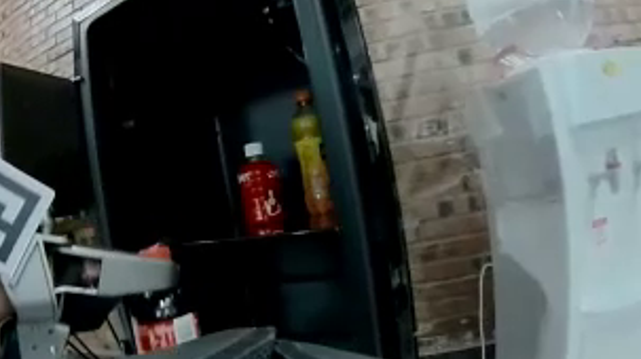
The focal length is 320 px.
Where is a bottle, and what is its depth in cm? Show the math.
Pixel: (305, 119)
Opposite edges: (298, 91), (323, 229)
Span in pixels = √((323 − 298)² + (229 − 91)²) = 140 px
Actual span ≈ 24.1 cm
Depth = focal length × actual span ÷ span in pixels = 320 × 24.1 ÷ 140 = 55.1 cm
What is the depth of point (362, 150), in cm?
22.9
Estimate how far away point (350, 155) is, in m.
0.221
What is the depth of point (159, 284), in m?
0.245
